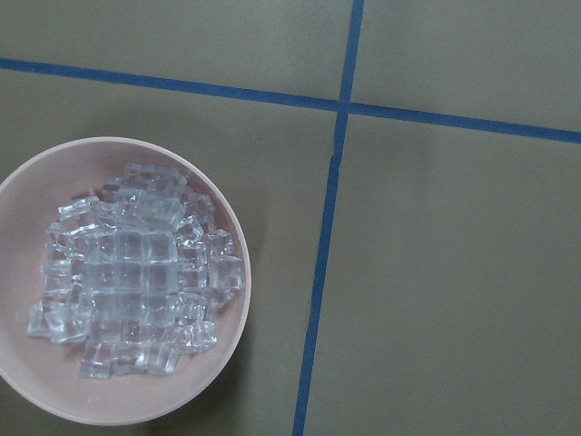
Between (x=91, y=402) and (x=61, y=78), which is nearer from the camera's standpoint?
(x=91, y=402)

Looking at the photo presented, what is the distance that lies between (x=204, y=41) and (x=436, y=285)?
30.8cm

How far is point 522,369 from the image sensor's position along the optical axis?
38.1cm

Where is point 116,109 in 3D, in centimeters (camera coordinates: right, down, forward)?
(-16.2, -9.9, 38.8)

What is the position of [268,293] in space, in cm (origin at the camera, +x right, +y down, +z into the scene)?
(-2.1, 7.1, 38.6)

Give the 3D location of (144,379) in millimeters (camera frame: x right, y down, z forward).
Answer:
(-118, 130, 336)

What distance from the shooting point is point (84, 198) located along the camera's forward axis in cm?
34.3

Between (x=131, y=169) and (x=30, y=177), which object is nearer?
(x=30, y=177)

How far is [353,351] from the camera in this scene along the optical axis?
1.261ft

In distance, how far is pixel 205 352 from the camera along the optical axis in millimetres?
335

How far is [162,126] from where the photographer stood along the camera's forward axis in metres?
0.387

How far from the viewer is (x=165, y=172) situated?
32.9 cm

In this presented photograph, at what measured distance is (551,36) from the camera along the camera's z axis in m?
0.378

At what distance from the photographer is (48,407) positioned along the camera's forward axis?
292 mm

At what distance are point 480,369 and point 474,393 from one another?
2.3cm

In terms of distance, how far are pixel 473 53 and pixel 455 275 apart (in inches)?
7.97

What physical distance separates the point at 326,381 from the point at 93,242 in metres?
0.236

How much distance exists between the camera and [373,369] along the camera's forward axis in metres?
0.384

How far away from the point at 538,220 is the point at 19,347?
1.463 ft

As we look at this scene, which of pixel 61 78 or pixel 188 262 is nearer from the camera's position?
pixel 188 262

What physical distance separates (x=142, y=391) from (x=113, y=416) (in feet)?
0.104
